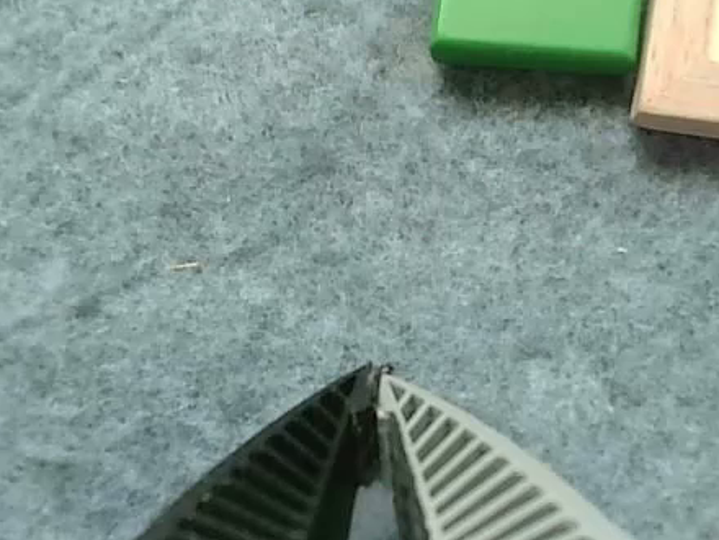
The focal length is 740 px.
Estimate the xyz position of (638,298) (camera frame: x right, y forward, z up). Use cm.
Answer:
(4.9, 12.5, -0.5)

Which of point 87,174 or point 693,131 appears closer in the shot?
point 693,131

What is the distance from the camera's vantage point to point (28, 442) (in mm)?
143

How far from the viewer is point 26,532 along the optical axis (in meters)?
0.14

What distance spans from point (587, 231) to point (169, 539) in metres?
0.08

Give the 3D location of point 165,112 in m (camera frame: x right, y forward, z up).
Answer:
(-0.036, 0.144, 0.030)

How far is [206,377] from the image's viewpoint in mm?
139

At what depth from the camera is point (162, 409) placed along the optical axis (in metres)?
0.14

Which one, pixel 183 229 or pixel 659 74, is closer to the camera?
pixel 659 74

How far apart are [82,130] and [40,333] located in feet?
0.13

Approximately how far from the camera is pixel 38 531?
0.467 feet

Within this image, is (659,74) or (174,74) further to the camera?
(174,74)

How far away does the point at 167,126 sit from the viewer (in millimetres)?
143

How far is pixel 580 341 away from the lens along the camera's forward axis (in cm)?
12.7

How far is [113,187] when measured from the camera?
0.14 meters

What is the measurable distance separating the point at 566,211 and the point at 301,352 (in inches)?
2.13

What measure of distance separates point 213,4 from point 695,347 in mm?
109

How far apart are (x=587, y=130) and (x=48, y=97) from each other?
0.10 metres

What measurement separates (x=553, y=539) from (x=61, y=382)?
0.321 ft

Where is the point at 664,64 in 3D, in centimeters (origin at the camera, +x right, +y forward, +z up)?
(5.0, 11.9, 3.4)

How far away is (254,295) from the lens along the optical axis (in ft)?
0.45
